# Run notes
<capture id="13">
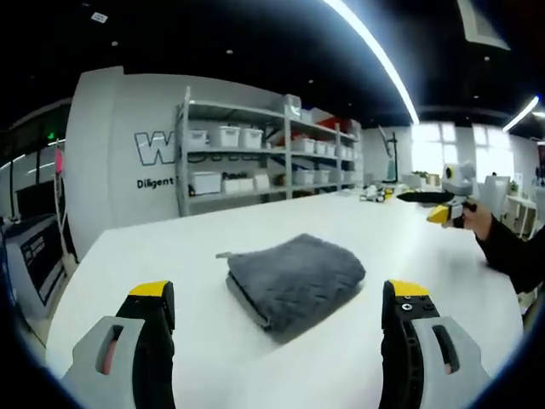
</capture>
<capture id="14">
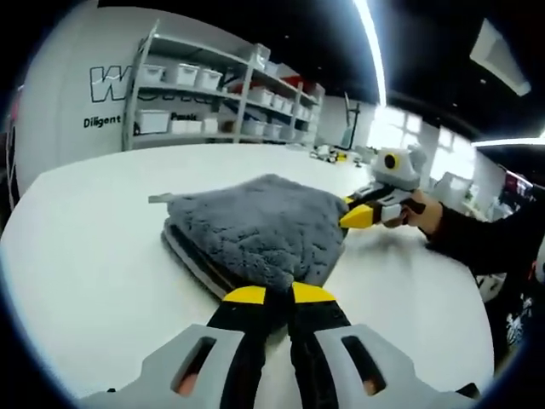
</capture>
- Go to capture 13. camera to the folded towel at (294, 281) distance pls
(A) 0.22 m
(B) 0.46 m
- (A) 0.22 m
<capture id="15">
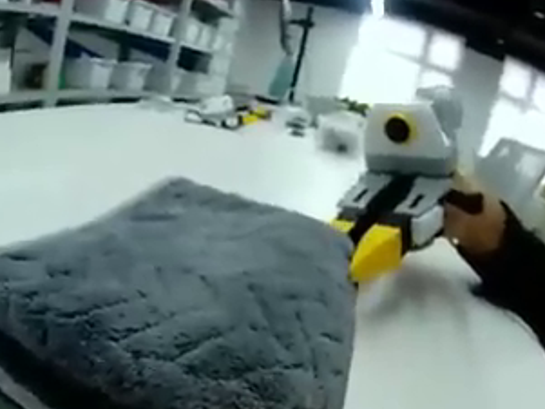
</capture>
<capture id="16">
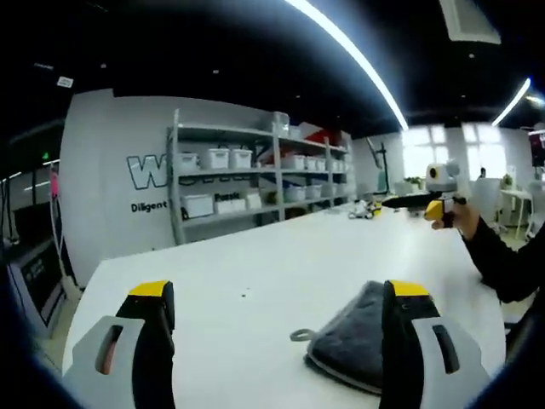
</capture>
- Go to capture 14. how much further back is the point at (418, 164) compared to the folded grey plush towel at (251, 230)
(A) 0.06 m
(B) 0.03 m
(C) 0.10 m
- (C) 0.10 m
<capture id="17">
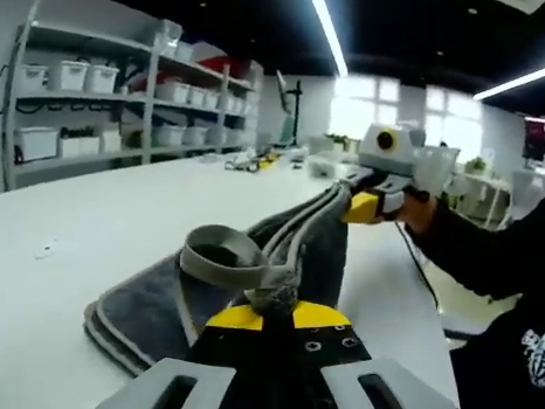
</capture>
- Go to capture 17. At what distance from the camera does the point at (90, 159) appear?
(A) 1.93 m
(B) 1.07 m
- (A) 1.93 m
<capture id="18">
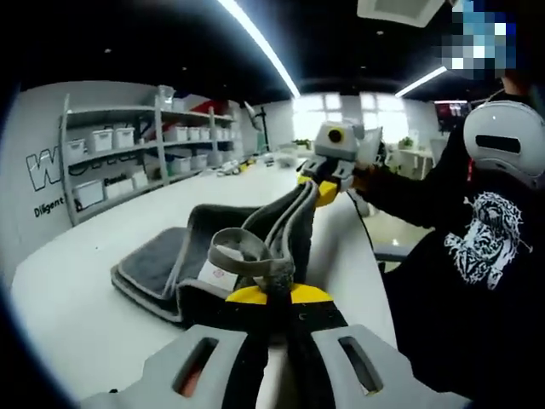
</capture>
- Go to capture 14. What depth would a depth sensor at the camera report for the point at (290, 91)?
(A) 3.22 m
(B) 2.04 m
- (A) 3.22 m
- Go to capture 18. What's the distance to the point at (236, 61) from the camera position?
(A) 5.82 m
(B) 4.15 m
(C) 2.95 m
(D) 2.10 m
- (C) 2.95 m
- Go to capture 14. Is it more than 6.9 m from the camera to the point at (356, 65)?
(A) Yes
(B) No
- (B) No
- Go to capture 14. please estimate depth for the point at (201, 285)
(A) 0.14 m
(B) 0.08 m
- (A) 0.14 m
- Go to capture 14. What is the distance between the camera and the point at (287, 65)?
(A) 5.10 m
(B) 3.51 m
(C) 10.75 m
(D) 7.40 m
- (B) 3.51 m
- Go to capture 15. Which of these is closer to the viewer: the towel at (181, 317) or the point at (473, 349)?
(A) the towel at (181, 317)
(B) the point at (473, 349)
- (A) the towel at (181, 317)
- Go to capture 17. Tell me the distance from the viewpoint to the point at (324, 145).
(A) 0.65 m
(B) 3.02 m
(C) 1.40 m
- (B) 3.02 m
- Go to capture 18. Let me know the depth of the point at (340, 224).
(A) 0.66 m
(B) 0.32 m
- (B) 0.32 m
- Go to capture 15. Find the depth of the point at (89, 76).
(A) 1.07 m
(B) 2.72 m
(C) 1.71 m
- (B) 2.72 m
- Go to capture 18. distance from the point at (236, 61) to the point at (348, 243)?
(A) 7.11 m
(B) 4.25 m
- (B) 4.25 m
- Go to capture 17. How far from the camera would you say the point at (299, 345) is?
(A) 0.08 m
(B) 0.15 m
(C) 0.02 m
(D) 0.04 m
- (A) 0.08 m
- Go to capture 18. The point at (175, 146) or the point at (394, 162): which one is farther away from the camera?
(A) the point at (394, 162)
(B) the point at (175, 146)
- (A) the point at (394, 162)
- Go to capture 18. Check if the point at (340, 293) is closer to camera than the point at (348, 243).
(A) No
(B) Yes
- (B) Yes
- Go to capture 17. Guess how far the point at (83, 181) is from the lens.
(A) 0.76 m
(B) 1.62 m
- (A) 0.76 m
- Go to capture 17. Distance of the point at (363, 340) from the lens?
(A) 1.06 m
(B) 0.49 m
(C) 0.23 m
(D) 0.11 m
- (C) 0.23 m
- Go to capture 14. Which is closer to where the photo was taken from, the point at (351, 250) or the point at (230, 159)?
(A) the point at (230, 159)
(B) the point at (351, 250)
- (B) the point at (351, 250)
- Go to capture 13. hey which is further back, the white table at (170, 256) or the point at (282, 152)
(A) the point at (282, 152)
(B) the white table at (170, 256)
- (A) the point at (282, 152)
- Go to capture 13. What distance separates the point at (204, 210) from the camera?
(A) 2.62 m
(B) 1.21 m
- (A) 2.62 m
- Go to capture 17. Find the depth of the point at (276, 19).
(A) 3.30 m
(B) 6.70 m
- (A) 3.30 m
